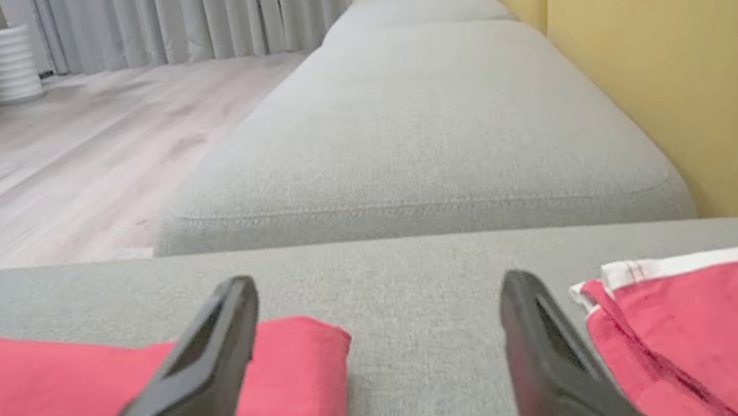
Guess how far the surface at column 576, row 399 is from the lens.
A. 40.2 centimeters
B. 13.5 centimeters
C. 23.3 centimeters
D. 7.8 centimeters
D.
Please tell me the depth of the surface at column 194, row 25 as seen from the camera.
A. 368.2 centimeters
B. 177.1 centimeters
A.
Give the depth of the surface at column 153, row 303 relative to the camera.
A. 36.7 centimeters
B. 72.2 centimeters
A.
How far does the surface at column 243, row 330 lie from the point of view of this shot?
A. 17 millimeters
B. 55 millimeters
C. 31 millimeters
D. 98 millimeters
D.
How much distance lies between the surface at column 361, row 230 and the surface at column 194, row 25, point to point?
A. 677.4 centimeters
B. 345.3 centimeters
B.
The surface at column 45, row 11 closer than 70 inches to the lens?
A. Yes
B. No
B.
